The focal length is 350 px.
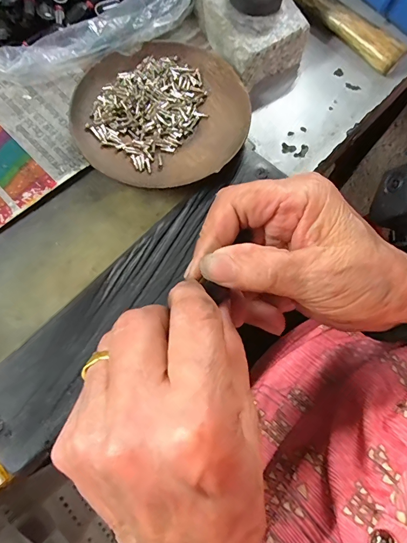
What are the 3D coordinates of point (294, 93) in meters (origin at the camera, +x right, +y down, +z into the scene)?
(0.069, -0.134, 0.266)

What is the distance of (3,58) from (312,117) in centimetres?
21.5

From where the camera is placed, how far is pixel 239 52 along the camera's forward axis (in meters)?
0.236

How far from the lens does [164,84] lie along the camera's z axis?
0.799 feet

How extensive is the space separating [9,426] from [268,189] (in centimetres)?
17.4

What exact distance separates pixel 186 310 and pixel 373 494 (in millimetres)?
125

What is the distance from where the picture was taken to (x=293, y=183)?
0.546ft

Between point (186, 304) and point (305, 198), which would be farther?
point (305, 198)

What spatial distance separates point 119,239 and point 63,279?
41 millimetres

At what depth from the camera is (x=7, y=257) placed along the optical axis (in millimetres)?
212

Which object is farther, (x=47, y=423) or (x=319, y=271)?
(x=47, y=423)

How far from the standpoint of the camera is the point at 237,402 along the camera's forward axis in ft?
0.397

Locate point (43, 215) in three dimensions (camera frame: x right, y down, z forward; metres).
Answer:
(-0.100, -0.035, 0.220)

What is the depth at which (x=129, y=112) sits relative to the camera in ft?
0.769

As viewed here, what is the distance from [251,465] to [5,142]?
0.243m

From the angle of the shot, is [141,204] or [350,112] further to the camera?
[350,112]

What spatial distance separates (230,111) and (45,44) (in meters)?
0.132

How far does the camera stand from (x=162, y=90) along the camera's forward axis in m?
0.241

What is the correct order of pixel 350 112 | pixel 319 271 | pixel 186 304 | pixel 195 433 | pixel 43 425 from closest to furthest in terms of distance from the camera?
pixel 195 433, pixel 186 304, pixel 319 271, pixel 43 425, pixel 350 112

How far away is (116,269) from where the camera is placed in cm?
20.4

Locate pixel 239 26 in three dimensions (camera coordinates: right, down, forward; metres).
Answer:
(0.025, -0.168, 0.241)

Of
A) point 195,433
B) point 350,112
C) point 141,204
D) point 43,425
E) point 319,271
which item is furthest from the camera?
point 350,112

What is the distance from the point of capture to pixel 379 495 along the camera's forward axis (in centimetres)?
15.7
